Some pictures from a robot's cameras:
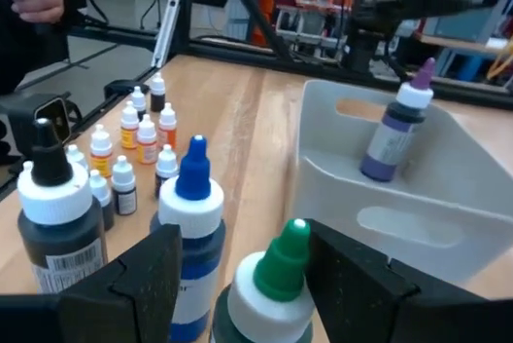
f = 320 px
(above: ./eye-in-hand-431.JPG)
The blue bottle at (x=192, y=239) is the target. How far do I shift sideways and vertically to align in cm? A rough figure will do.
left 2 cm, then down 1 cm
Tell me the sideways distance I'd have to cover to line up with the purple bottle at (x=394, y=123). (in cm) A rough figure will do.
right 16 cm
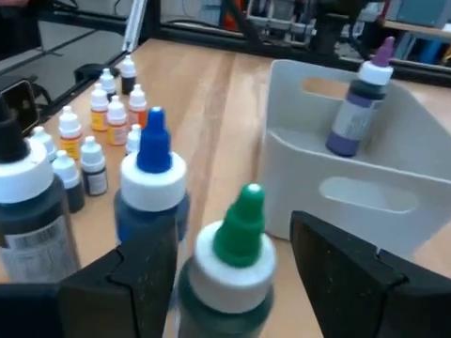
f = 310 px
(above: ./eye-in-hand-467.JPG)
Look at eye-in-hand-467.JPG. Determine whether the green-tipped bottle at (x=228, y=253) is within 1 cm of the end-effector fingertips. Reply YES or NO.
NO
